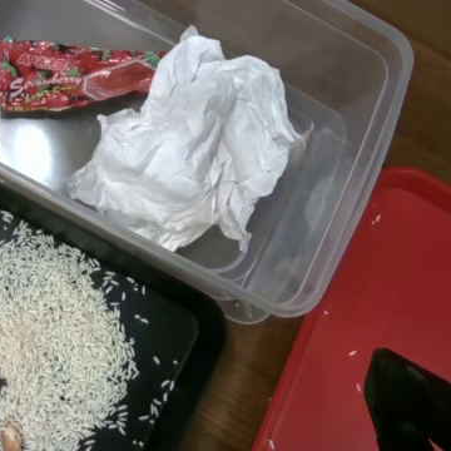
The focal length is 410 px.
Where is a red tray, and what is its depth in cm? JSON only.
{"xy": [449, 293], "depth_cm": 31.9}
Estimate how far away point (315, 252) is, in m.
0.22
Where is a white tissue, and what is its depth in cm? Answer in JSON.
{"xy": [184, 167], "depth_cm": 26.7}
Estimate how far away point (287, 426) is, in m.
0.28
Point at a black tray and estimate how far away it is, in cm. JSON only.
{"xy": [181, 337], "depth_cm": 28.6}
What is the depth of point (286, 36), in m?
0.28
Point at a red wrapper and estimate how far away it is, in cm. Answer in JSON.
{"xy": [55, 77], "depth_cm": 30.3}
